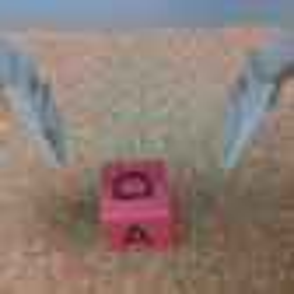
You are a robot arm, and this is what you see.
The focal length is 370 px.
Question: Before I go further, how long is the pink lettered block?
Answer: 47 mm

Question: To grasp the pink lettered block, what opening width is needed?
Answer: 33 mm

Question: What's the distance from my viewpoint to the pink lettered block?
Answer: 177 mm

